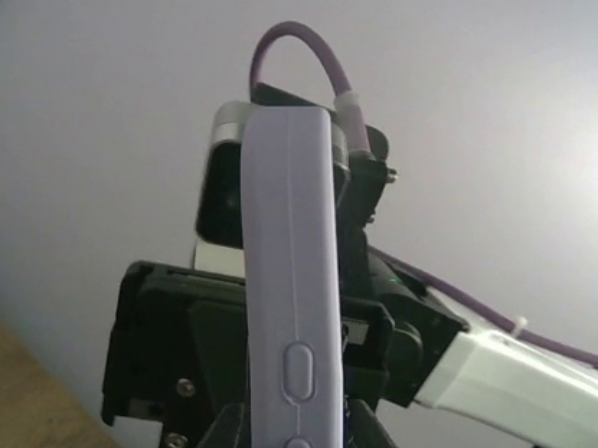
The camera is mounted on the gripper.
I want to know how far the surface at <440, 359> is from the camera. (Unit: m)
0.309 m
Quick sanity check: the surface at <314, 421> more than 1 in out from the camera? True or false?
True
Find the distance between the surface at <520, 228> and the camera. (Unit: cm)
69.9 cm
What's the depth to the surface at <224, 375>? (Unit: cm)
16.9 cm
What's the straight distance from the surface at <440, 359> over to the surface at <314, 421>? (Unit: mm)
252 mm
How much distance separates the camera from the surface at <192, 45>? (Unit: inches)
27.6 in
